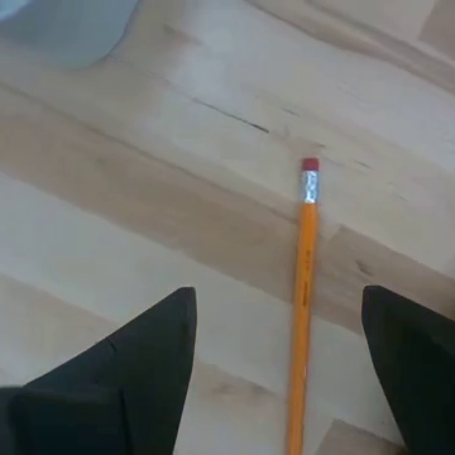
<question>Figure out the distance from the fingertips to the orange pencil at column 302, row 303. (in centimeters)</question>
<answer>It's 8.7 cm.</answer>
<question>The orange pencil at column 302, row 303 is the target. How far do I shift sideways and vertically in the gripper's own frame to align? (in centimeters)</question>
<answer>The gripper should go 1.9 cm right and 4.4 cm down.</answer>
